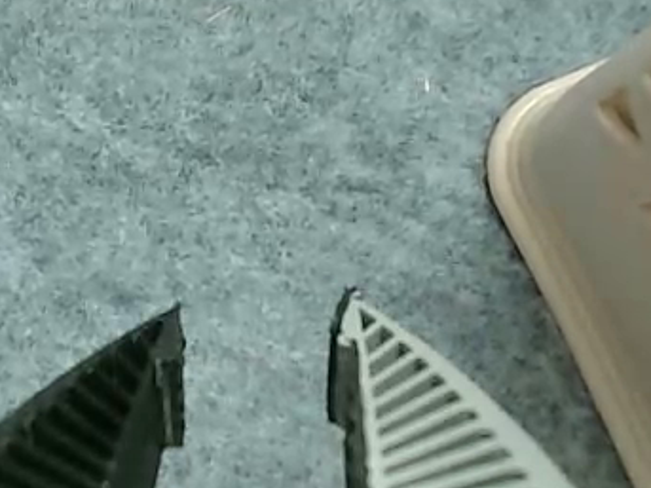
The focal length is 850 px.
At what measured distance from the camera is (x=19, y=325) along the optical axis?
157 millimetres

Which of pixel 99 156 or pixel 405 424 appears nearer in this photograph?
pixel 405 424

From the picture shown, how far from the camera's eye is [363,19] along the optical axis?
0.17m

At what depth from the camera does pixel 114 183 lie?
16.2 cm

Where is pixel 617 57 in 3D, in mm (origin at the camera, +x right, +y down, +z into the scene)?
(40, -26, 124)

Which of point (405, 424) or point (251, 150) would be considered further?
point (251, 150)

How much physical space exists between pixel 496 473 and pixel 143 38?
110 mm

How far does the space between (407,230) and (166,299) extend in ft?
0.16

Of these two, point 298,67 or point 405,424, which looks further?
point 298,67

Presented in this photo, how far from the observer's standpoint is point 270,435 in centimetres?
16.1

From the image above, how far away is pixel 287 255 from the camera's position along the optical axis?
164mm

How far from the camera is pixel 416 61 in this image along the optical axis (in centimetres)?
17.2

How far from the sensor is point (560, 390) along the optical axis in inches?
6.61

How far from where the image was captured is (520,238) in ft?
0.54

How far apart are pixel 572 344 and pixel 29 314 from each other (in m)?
0.10

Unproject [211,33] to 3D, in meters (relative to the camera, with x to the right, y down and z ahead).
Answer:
(-0.022, -0.042, 0.168)
